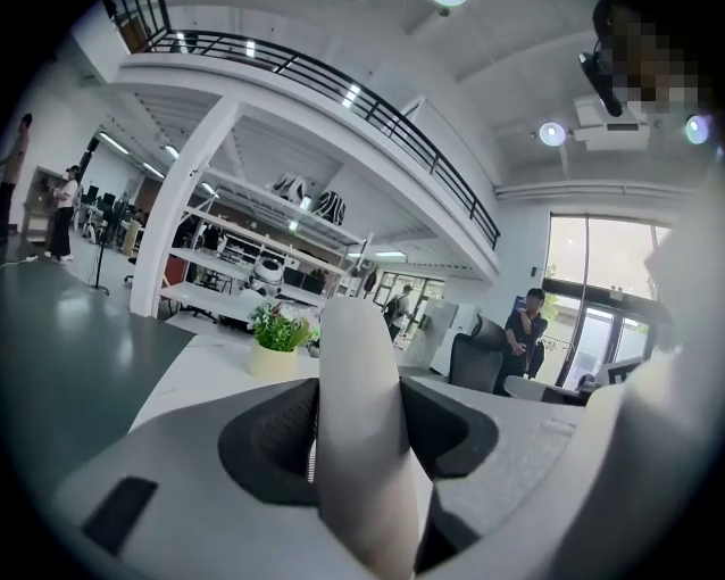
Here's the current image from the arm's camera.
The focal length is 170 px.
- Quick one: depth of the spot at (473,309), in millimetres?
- Roughly 3245 mm
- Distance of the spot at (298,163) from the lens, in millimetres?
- Roughly 2280 mm
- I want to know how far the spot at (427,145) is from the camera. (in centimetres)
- Roughly 211.8 cm
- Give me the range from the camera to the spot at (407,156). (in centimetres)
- Roughly 172.9 cm
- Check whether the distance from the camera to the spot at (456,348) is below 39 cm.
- No
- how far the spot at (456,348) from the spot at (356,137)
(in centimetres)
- Roughly 214.5 cm
